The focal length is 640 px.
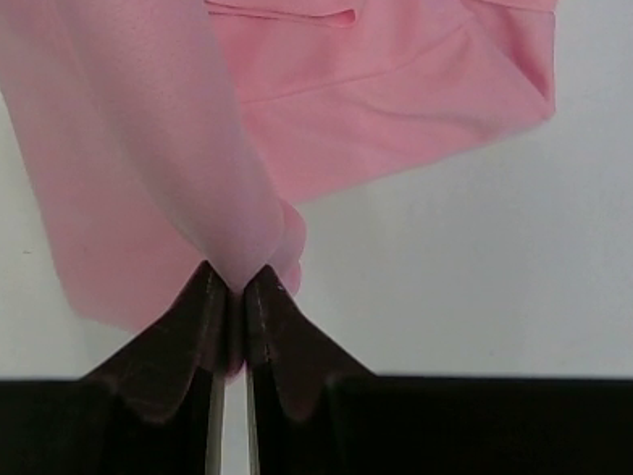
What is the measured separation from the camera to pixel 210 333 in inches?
4.22

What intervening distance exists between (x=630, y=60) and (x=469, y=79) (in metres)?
0.081

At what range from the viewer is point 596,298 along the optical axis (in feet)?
1.133

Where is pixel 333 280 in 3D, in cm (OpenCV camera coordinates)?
(0.7, 2.0, 31.1)

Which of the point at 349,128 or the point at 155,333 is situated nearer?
the point at 155,333

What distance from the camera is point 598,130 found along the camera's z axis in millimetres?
314

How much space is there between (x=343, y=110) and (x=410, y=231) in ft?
0.231

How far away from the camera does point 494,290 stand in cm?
33.2

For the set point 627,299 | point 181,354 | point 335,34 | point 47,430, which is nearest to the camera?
point 47,430

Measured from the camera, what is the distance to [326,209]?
0.976ft

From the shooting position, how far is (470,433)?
0.033m

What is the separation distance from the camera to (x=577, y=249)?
1.094ft

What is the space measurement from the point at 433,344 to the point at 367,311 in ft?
0.134

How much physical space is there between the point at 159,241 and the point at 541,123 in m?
0.184

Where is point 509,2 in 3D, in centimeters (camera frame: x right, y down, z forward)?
(8.2, -10.1, 27.6)

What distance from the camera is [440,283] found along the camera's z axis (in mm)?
324

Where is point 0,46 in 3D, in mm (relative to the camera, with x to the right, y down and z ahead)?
(-129, -78, 241)

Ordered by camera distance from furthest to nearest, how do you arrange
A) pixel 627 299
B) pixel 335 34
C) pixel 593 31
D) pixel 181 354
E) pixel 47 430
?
pixel 627 299, pixel 593 31, pixel 335 34, pixel 181 354, pixel 47 430

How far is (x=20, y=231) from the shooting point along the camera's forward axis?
0.271 metres

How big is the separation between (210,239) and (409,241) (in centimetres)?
18.7

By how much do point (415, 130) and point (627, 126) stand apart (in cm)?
10.6

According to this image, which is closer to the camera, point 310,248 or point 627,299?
point 310,248

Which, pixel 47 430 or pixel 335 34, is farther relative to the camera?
pixel 335 34
